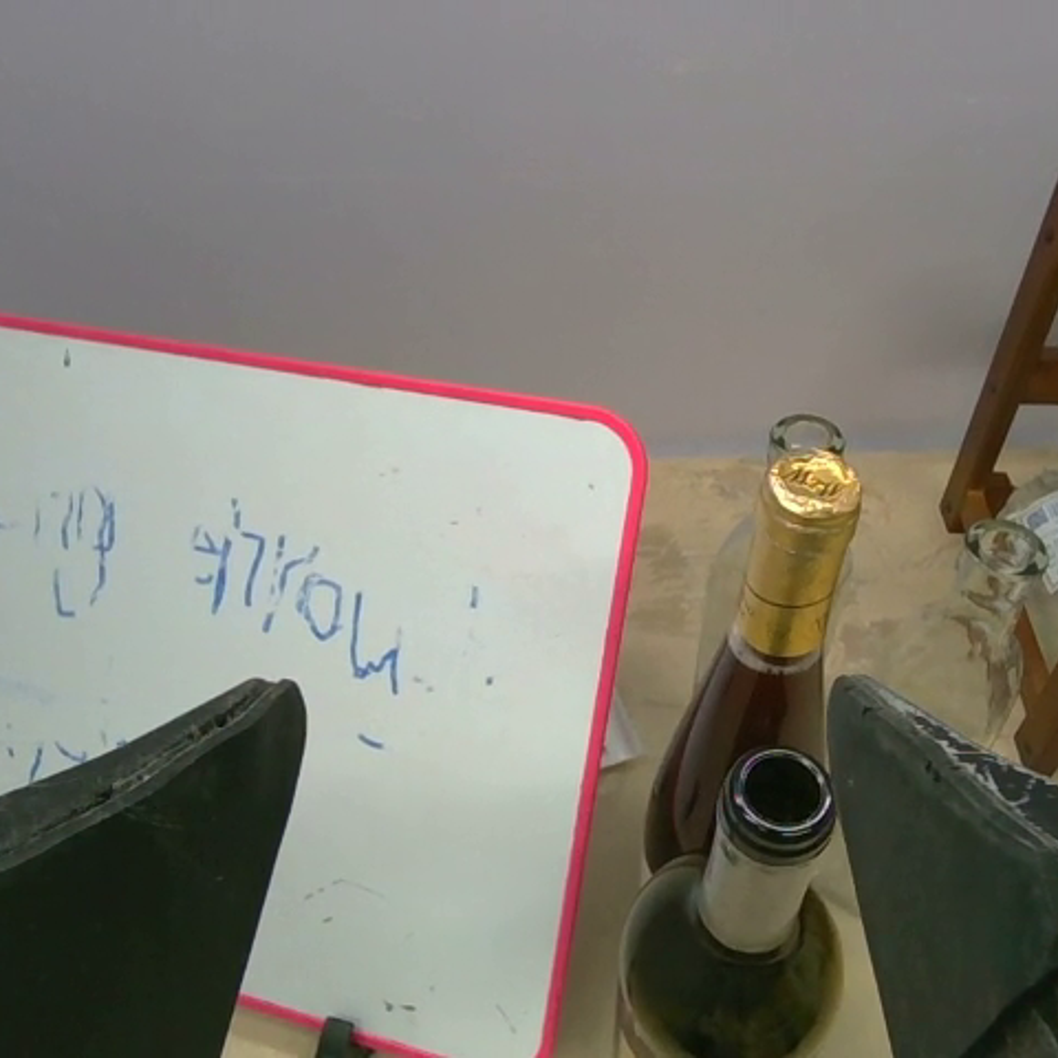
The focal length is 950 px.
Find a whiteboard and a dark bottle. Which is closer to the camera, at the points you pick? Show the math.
Whiteboard: pixel (133, 519), depth ≈ 43.2 cm
Dark bottle: pixel (730, 986), depth ≈ 28.4 cm
Compare the depths: 28.4 < 43.2
Closer: dark bottle
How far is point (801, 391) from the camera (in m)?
0.729
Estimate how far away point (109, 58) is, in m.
0.532
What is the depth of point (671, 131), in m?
0.579
